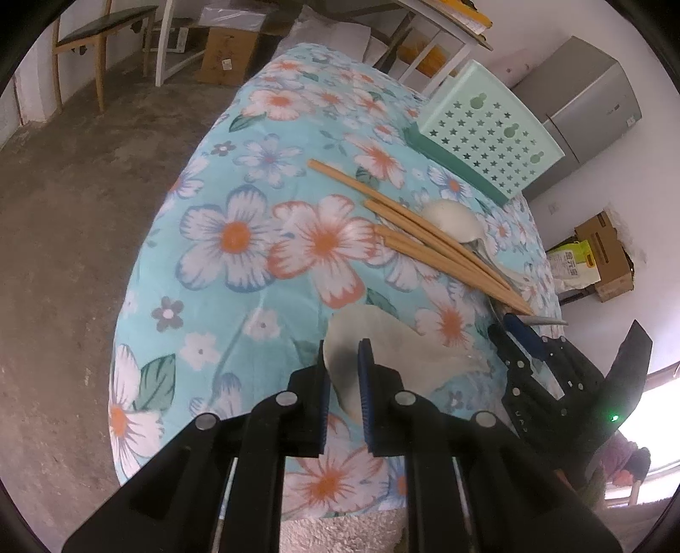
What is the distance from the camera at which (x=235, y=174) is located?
148 mm

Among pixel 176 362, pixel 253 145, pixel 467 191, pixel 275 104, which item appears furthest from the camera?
pixel 467 191

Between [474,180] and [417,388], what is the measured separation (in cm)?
28.7

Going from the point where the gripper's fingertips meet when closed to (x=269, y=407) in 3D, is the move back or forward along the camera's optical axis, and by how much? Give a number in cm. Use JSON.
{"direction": "back", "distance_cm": 6.0}

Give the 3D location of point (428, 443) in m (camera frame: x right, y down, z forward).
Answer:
(0.022, 0.040, 0.055)

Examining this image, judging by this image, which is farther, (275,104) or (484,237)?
(484,237)

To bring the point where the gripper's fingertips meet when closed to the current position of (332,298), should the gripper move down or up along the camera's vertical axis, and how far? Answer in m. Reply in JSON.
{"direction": "up", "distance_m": 0.028}

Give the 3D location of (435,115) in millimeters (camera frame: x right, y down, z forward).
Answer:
(109, -195, 238)

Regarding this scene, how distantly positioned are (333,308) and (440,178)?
0.219 m

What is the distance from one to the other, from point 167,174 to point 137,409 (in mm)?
787

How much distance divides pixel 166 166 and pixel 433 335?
33.74 inches

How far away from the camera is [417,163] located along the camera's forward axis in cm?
25.4

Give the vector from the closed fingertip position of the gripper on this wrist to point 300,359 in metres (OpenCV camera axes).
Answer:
(-0.019, -0.001, -0.011)

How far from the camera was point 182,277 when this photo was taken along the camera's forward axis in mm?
112

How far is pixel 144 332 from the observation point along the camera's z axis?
0.098m

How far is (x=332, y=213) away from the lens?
165 millimetres

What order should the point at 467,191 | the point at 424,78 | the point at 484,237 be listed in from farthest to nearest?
the point at 424,78 → the point at 467,191 → the point at 484,237

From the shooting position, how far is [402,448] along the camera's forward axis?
0.063m

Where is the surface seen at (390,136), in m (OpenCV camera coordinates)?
(0.056, -0.168, 0.255)

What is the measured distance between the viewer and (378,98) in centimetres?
29.0

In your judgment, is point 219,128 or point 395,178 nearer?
point 219,128

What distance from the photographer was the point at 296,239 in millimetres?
148

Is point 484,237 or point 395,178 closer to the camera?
point 395,178

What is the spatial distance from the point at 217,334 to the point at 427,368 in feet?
0.391

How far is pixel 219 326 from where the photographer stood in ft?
0.363

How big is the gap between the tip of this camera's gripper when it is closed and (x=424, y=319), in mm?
65

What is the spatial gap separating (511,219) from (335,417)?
36.1 cm
